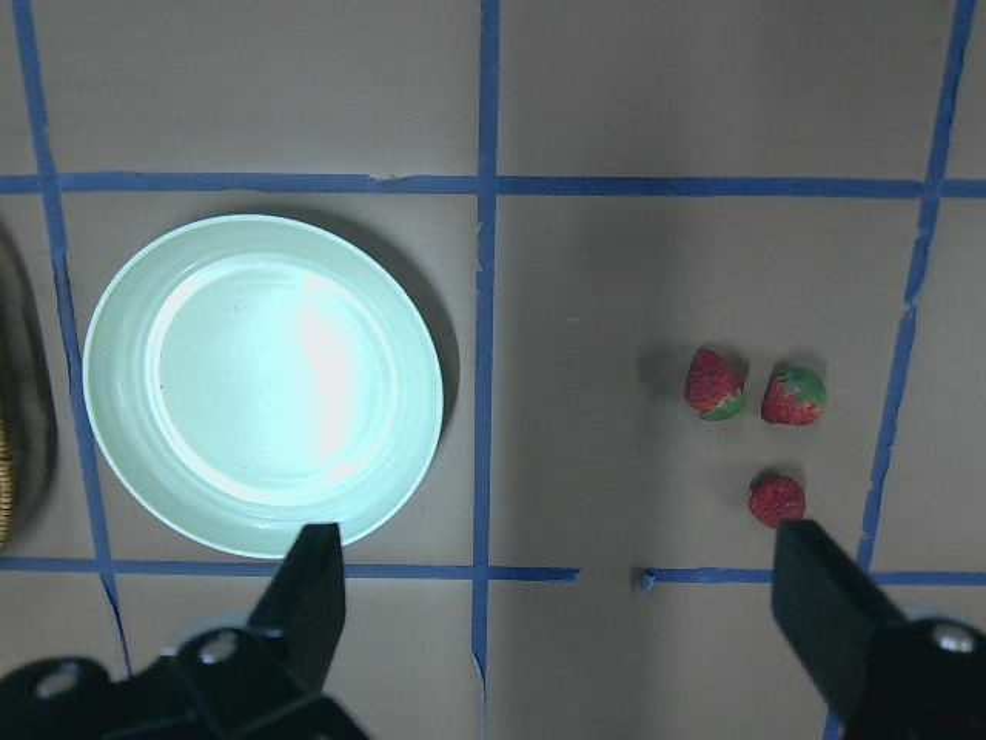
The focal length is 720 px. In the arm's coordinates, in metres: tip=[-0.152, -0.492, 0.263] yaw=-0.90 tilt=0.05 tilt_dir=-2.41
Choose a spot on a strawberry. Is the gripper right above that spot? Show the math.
Strawberry: at (714, 386)
Going straight down, the gripper lands at: (534, 318)
Error right in the image ≈ 0.095 m
Error up in the image ≈ -0.033 m
Image right, in the arm's axes = (cos(yaw), sin(yaw)) = (cos(-0.90), sin(-0.90)) = (0.622, -0.783)
Image up, in the arm's axes = (-sin(yaw), cos(yaw)) = (0.783, 0.622)
Move = error right × image right + error up × image up = 0.095 × (0.622, -0.783) + (-0.033) × (0.783, 0.622) = (0.033, -0.095) m
New position = tip + move = (-0.152, -0.492) + (0.033, -0.095) = (-0.119, -0.587) m
Length of the move = √(0.033² + (-0.095)²) = 0.101 m
Lined up (within 0.02 m)? 0.101 ≥ 0.02, so no
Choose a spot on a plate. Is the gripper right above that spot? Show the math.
Plate: at (262, 376)
Going straight down, the gripper lands at: (534, 318)
Error right in the image ≈ -0.157 m
Error up in the image ≈ -0.030 m
Image right, in the arm's axes = (cos(yaw), sin(yaw)) = (cos(-0.90), sin(-0.90)) = (0.622, -0.783)
Image up, in the arm's axes = (-sin(yaw), cos(yaw)) = (0.783, 0.622)
Move = error right × image right + error up × image up = -0.157 × (0.622, -0.783) + (-0.030) × (0.783, 0.622) = (-0.121, 0.104) m
New position = tip + move = (-0.152, -0.492) + (-0.121, 0.104) = (-0.273, -0.388) m
Length of the move = √((-0.121)² + 0.104²) = 0.160 m
Lined up (within 0.02 m)? 0.160 ≥ 0.02, so no
